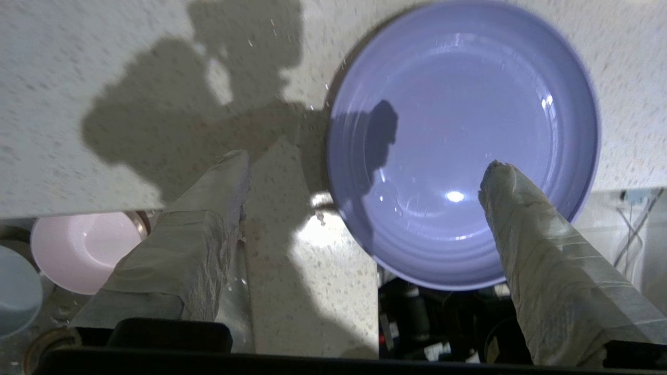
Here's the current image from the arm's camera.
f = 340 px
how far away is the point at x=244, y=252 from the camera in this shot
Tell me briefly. 25.3 centimeters.
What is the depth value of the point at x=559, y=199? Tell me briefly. Close to 26.4 centimeters.
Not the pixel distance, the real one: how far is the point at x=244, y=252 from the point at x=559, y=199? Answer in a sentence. My estimate is 24.9 centimeters.
